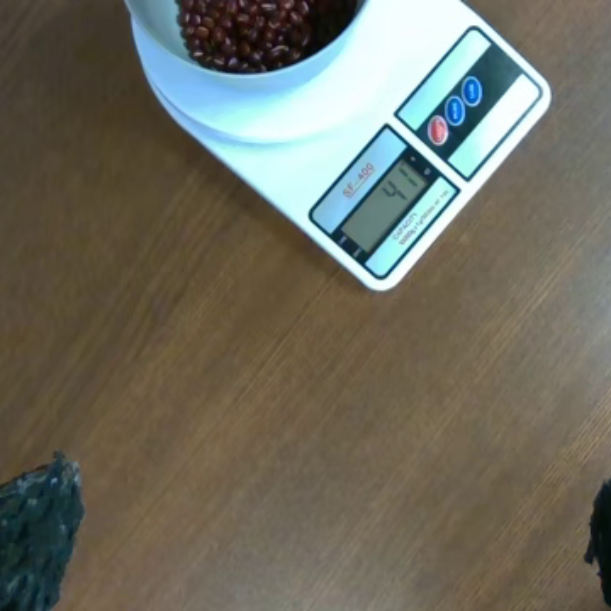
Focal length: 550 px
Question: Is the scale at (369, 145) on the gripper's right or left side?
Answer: Right.

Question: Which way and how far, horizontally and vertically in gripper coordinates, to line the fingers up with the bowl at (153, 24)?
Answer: 3.5 inches left and 3.1 inches up.

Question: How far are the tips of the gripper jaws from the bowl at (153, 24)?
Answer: Around 9.6 inches.

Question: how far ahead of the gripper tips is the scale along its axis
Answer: Around 9.4 inches.

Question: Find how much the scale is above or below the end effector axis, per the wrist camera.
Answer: 0.7 inches up.

